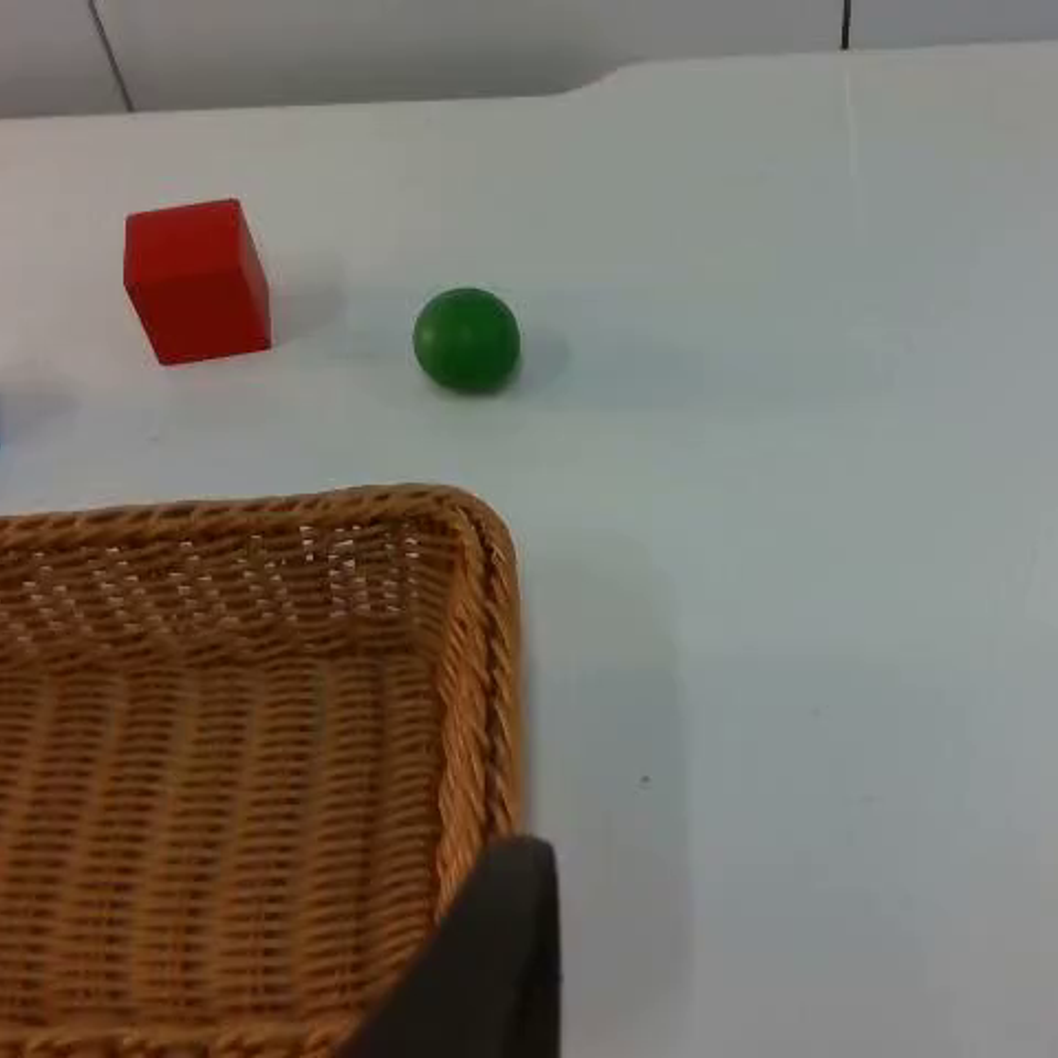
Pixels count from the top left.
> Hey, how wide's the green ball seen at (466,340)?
approximately 4.5 cm
